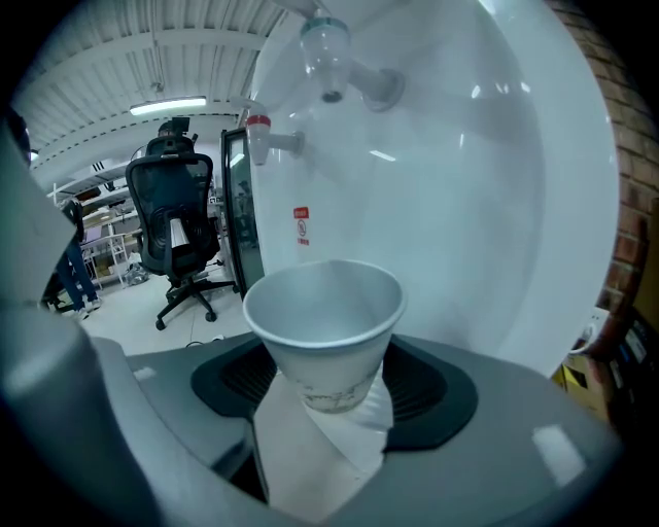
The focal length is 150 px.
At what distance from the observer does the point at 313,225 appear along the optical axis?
0.494ft

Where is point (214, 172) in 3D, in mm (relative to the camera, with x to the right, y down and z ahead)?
(-742, -561, 785)

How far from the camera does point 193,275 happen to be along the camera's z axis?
76.1cm

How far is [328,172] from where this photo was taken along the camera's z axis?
121 mm

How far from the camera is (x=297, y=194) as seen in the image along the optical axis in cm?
15.5

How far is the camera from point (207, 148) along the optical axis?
2.27m

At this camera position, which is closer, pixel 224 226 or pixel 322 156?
pixel 322 156

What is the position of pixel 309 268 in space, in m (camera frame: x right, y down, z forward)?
(-0.012, 0.005, 0.090)

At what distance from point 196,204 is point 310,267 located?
106.0 centimetres

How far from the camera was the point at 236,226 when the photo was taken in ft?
2.32

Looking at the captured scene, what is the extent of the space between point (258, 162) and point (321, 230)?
90mm

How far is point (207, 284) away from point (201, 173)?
784 millimetres

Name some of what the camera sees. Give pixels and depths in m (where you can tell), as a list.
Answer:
- red tap (263, 135): 0.111 m
- white paper cup (324, 314)
- clear tap (332, 55)

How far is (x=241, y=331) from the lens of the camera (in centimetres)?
70.3

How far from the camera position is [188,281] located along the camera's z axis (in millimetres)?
865

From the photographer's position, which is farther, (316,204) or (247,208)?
(247,208)

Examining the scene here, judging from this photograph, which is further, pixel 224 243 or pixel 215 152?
pixel 215 152

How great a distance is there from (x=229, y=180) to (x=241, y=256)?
15.37 inches
